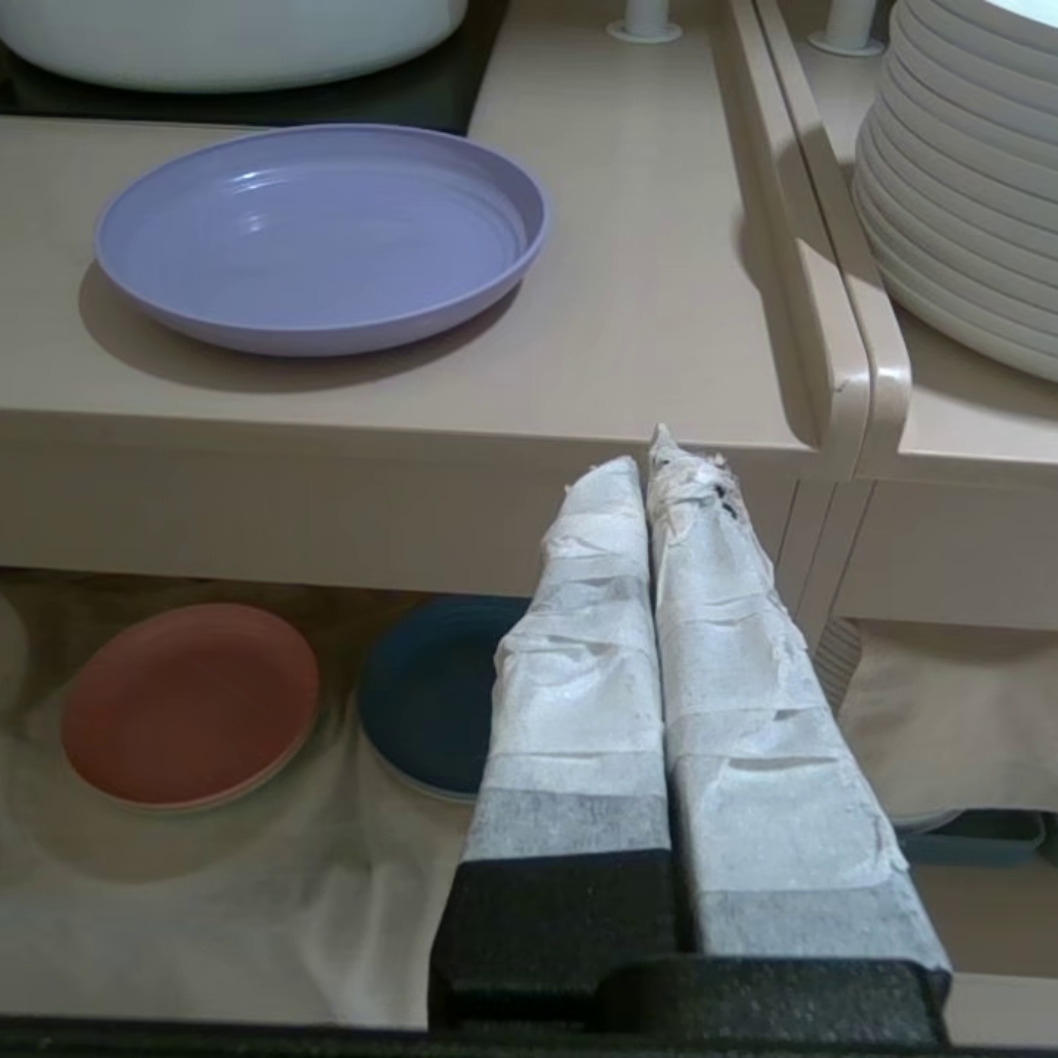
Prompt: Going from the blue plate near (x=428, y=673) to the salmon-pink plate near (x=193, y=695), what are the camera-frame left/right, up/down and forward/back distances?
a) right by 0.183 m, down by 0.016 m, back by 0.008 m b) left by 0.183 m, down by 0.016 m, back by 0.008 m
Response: b

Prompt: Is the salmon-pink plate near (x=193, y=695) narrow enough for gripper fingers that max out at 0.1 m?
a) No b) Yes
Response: a

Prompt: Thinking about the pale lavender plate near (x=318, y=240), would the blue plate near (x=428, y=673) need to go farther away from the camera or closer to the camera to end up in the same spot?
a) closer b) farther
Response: a

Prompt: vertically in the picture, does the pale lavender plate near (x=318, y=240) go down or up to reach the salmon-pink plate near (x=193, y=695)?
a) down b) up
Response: a

